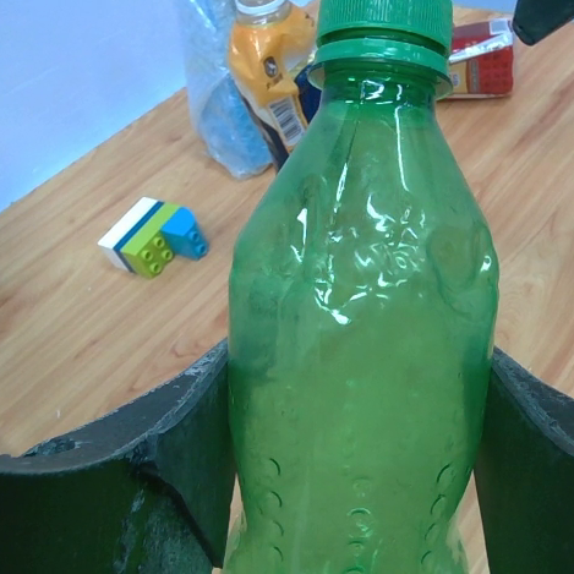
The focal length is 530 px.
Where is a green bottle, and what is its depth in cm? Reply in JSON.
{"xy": [365, 273], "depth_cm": 9.6}
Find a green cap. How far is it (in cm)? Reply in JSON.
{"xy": [393, 14], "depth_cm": 10.1}
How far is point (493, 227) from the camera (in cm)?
44.2
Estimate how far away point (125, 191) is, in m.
0.565
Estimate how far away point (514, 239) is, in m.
0.430
